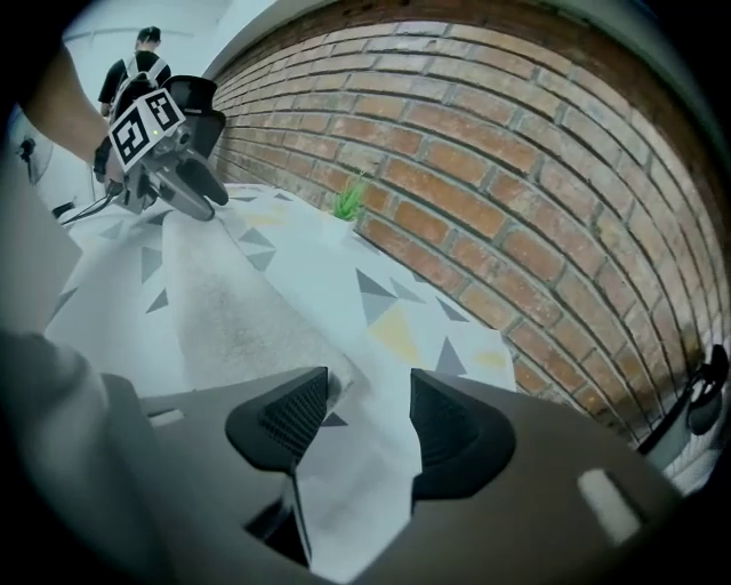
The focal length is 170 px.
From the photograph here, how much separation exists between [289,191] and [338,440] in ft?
1.807

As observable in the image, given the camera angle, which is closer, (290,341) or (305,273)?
(290,341)

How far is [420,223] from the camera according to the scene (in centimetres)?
29.0

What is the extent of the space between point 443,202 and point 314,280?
0.240 metres

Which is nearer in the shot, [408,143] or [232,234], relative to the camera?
[232,234]

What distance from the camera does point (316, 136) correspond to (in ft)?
1.088

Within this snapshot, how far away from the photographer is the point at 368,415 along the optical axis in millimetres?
109

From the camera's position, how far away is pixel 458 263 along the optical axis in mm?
278

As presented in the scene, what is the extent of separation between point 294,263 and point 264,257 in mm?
40

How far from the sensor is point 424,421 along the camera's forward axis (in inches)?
2.99

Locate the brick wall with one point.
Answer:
(515, 171)

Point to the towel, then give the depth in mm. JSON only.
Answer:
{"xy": [227, 298], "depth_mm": 134}

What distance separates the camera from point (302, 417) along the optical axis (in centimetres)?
6.8

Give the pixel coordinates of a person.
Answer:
(142, 57)

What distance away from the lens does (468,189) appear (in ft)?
0.754

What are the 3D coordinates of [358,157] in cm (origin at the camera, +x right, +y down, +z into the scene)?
(-2.2, -26.9, 30.4)

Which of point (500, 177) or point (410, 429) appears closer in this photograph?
point (410, 429)

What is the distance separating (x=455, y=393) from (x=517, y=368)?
35.5cm

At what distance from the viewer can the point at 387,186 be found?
0.975 feet

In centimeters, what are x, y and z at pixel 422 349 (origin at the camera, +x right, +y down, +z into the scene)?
(6.1, 7.0, 18.4)
